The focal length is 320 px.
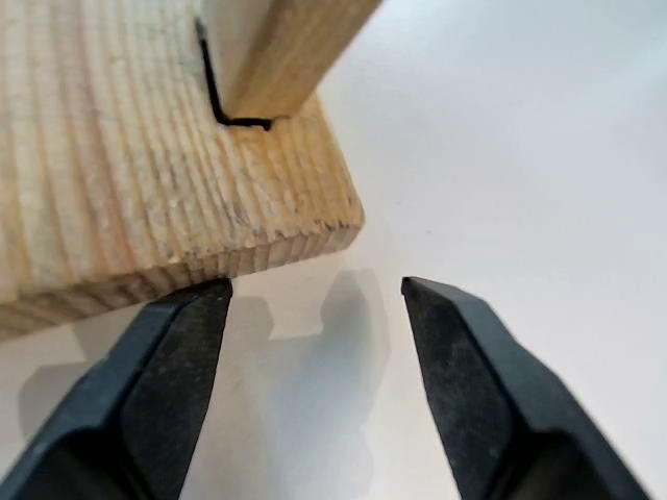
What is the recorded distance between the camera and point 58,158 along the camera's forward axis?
0.071 metres

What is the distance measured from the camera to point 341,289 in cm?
11.5

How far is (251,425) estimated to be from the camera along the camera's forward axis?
0.095 meters

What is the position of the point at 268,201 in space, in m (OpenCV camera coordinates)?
(-0.016, -0.018, 0.086)

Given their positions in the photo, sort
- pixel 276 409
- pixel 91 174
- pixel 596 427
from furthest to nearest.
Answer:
pixel 276 409 > pixel 91 174 > pixel 596 427

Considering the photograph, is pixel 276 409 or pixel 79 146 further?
pixel 276 409

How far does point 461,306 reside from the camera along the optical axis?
0.070 meters

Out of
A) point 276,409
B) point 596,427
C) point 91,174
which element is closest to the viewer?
point 596,427

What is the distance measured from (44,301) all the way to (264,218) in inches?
2.02

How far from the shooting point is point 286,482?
93mm

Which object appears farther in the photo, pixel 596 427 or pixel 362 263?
pixel 362 263

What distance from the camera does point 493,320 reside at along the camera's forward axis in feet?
0.219

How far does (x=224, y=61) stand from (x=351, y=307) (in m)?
0.082

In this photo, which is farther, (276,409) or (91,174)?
(276,409)

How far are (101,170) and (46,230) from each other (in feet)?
0.058

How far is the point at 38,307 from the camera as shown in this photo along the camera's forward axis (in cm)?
6.9

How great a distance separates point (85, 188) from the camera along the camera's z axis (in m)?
0.071

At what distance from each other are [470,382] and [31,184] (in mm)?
101

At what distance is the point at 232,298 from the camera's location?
0.102m

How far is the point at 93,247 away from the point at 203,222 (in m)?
0.023

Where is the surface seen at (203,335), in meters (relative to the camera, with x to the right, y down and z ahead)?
(-0.029, 0.016, 0.075)

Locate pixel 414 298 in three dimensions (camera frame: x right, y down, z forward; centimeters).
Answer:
(2.4, 0.8, 8.8)
